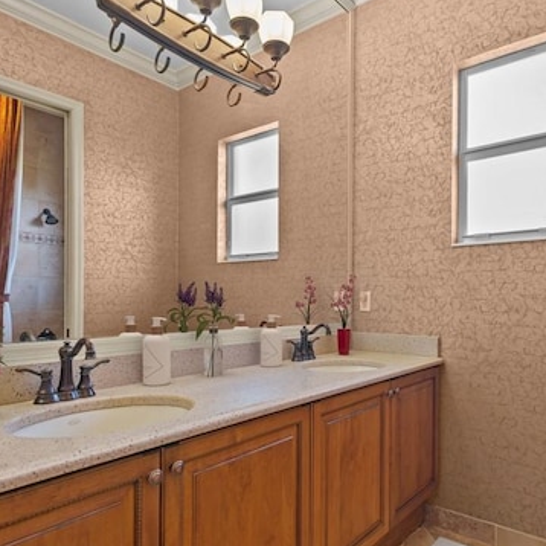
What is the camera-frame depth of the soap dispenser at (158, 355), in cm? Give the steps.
Edge pixels: (157, 316), (156, 385)
Real size across the line of sight ≈ 23.9 cm
Size in the image = sqrt((157 - 156)^2 + (385 - 316)^2) = 69 px
Focal length ≈ 450 px
Depth = focal length * real size / size in the image = 450 * 23.9 / 69 = 155.9 cm
